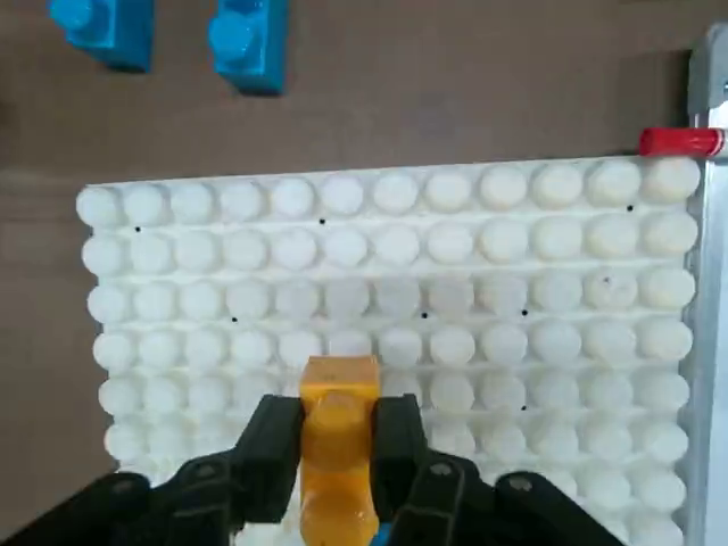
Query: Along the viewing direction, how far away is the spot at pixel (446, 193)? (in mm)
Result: roughly 257 mm
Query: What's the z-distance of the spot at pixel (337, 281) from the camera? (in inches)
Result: roughly 10.7 in
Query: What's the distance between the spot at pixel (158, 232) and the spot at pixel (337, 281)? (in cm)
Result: roughly 12.0 cm
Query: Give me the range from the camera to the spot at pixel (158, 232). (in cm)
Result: roughly 28.1 cm
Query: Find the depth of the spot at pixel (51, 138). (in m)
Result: roughly 0.313 m
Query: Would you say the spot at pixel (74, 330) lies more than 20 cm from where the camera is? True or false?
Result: true
